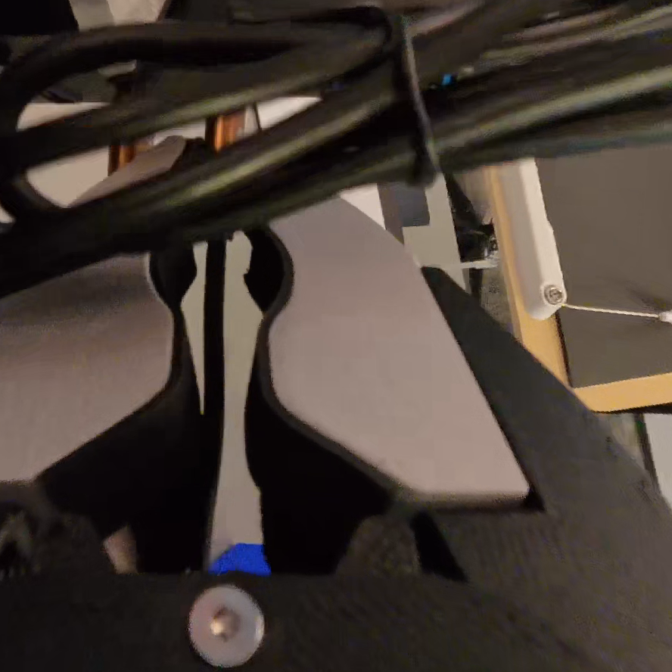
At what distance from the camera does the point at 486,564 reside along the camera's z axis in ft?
0.220

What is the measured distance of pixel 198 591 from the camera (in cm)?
5.6

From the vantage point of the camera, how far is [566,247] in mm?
417

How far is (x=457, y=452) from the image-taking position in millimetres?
75

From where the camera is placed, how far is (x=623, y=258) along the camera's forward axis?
42.7 cm

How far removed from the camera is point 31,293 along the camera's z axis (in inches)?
3.21

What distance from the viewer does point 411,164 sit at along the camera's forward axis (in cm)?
7.0

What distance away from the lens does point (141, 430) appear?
7.0cm

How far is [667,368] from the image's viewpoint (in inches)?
17.29
